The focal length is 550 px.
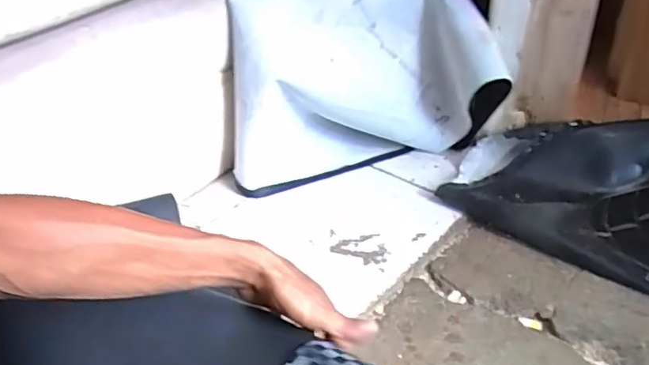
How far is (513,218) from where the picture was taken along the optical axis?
769mm

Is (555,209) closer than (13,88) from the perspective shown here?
No

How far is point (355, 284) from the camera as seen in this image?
2.298ft

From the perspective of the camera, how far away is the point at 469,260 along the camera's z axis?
0.751 metres

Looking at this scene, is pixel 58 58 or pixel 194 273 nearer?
pixel 194 273

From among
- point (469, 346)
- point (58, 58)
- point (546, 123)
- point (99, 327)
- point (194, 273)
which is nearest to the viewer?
point (194, 273)

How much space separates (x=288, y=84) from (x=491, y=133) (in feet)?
1.069

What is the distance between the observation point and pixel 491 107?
0.826 metres

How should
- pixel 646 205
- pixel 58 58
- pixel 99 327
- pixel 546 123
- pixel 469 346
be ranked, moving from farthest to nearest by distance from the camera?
pixel 546 123 > pixel 646 205 > pixel 58 58 > pixel 469 346 > pixel 99 327

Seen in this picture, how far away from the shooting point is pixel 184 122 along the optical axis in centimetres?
85.1

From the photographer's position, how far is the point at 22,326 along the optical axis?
56.7 cm

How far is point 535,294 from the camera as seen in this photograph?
0.674 meters

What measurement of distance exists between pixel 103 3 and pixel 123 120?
0.517ft

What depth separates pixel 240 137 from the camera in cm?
83.0

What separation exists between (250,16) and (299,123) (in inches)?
6.72

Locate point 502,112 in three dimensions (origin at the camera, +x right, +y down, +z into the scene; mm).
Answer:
(273, -105, 858)

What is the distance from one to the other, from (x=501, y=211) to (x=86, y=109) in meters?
0.580

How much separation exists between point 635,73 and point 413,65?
400mm

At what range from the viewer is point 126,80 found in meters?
0.770

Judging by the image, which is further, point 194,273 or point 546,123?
point 546,123

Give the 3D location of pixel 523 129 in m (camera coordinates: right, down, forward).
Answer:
(0.308, -0.080, 0.861)

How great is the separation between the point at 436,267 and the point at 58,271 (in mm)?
489

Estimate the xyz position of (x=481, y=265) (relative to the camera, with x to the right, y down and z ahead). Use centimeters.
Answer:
(21.2, 11.4, 73.6)
